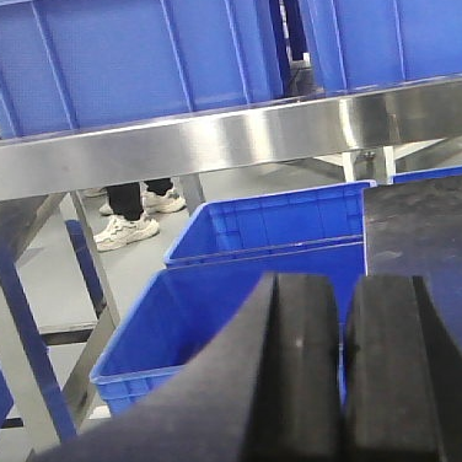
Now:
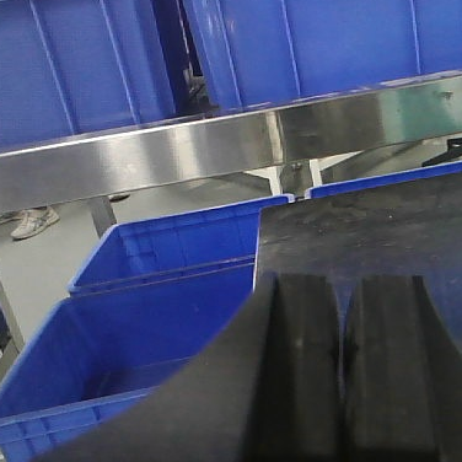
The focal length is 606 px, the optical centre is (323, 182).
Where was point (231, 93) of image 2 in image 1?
[337, 76]
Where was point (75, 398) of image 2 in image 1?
[169, 363]
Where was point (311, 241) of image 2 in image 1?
[418, 221]
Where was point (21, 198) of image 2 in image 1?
[142, 170]
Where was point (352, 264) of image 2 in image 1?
out of view
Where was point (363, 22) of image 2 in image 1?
out of view
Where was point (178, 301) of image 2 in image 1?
hidden
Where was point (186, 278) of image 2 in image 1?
[273, 256]
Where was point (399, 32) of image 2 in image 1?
out of view
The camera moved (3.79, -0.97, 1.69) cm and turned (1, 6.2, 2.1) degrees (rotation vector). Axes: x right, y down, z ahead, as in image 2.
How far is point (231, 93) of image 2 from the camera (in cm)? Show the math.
Match in image 1: (337, 76)
Lens distortion: small
Without the rotation = (337, 76) rotated by (-1, -6.2, -2.1) degrees = (268, 87)
Parallax in x = 268 − 231 = 37 px
Pixels from centre = 268 − 323 = -55 px
Depth = (focal length × move right − pixels from centre × move ahead) / parallax = (606 × 3.79 − (-55) × 1.69) / 37 = (2296.74 − (-92.95)) / 37 = 2389.69 / 37 = 64.6 cm
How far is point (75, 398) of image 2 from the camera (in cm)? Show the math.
Match in image 1: (169, 363)
Lens distortion: small
Without the rotation = (169, 363) rotated by (-1, -6.2, -2.1) degrees = (103, 388)
Parallax in x = 103 − 75 = 28 px
Pixels from centre = 103 − 323 = -220 px
Depth = (focal length × move right − pixels from centre × move ahead) / parallax = (606 × 3.79 − (-220) × 1.69) / 28 = (2296.74 − (-371.8)) / 28 = 2668.54 / 28 = 95.3 cm
